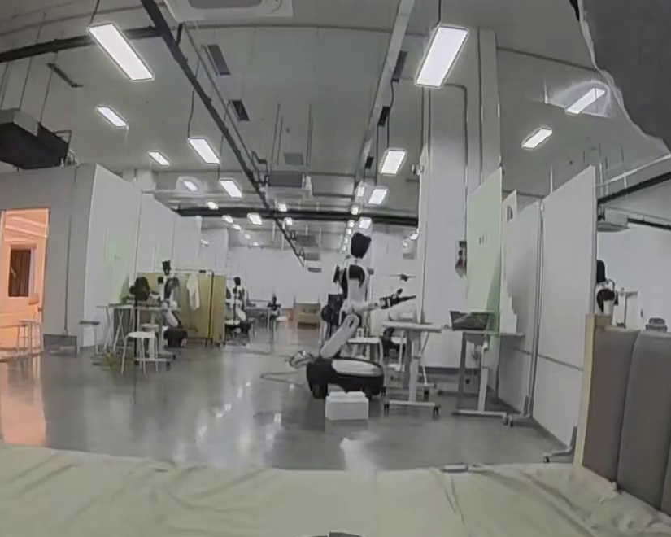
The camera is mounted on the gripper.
I'd like to know which is nearer the camera: the spot at (536,372) or the spot at (145,251).
Options: the spot at (145,251) | the spot at (536,372)
the spot at (536,372)
I'd like to know which is nearer the camera: the spot at (113,157) or the spot at (282,427).
Options: the spot at (113,157) | the spot at (282,427)
the spot at (282,427)
I'd like to know which is nearer the camera: the spot at (417,6) or the spot at (564,378).
Options: the spot at (564,378) | the spot at (417,6)
the spot at (564,378)
Report the depth value at the spot at (73,424).
Options: 855 cm | 492 cm | 283 cm
283 cm
what's the real distance the spot at (564,378) to the spot at (536,372)
Options: 93 cm | 166 cm | 53 cm | 295 cm
53 cm
how far the spot at (73,424) from the spot at (145,251)
Options: 466 cm | 754 cm | 1975 cm | 1220 cm
466 cm
